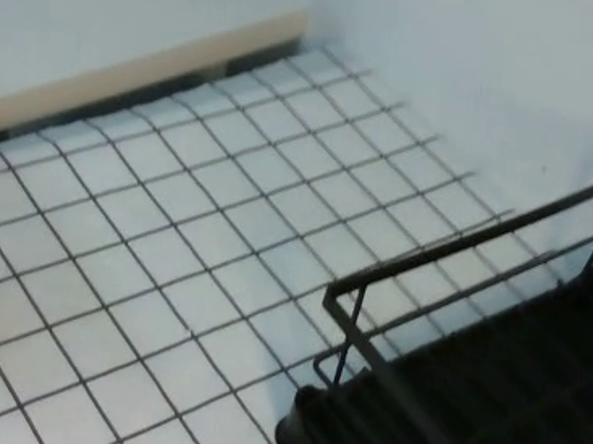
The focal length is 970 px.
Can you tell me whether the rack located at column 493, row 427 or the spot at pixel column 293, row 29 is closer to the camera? The rack located at column 493, row 427 is in front.
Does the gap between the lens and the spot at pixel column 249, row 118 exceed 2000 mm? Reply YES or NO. NO
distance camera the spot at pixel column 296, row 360 It's 659 mm away.
